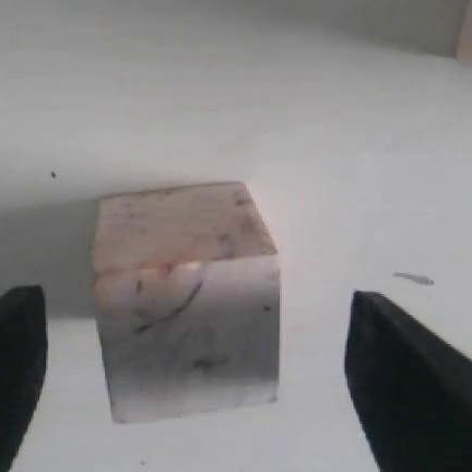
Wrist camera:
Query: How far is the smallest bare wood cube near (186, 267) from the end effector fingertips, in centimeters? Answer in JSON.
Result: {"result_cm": 1.9}
